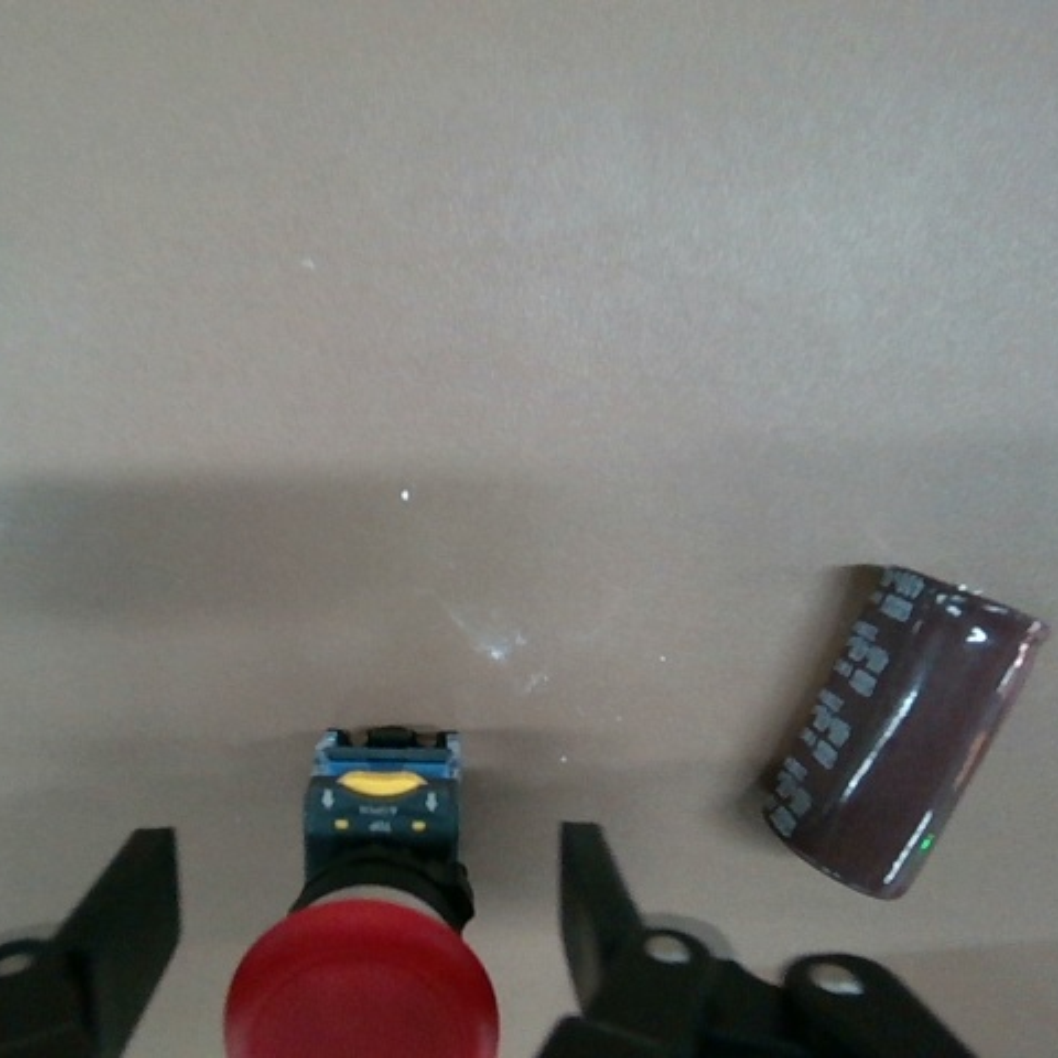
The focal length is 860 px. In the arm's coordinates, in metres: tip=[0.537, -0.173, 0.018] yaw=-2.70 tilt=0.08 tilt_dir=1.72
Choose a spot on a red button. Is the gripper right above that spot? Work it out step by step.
Red button: pixel (360, 1001)
Going straight down, the gripper lands at: (379, 801)
Offset right in the picture ≈ 0.003 m
Offset up in the picture ≈ 0.012 m (measured parallel to the ground, though from here the point appears below the landing spot)
Picture right, in the arm's axes = (cos(yaw), sin(yaw)) = (cos(-2.70), sin(-2.70)) = (-0.904, -0.427)
Picture up, in the arm's axes = (-sin(yaw), cos(yaw)) = (0.427, -0.904)
Move = offset right * picture right + offset up * picture up = 0.003 * (-0.904, -0.427) + 0.012 * (0.427, -0.904) = (0.002, -0.012) m
New position = tip + move = (0.537, -0.173) + (0.002, -0.012) = (0.539, -0.185) m
Length of the move = sqrt(0.002^2 + (-0.012)^2) = 0.012 m
Lined up (within 0.02 m)? 0.012 < 0.02, so yes
